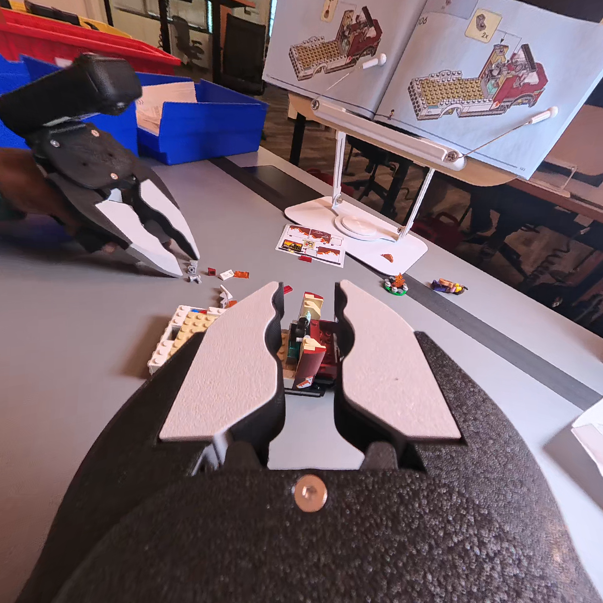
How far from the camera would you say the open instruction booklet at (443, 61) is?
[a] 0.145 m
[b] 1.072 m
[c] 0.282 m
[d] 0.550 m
c
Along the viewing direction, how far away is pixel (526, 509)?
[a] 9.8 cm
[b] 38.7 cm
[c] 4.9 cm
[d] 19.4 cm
c
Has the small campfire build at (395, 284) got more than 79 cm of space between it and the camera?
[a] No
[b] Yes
a
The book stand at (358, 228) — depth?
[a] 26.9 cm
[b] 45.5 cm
b
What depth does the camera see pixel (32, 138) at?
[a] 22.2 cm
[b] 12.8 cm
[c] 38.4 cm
a
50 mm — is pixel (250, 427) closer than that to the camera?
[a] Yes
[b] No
b
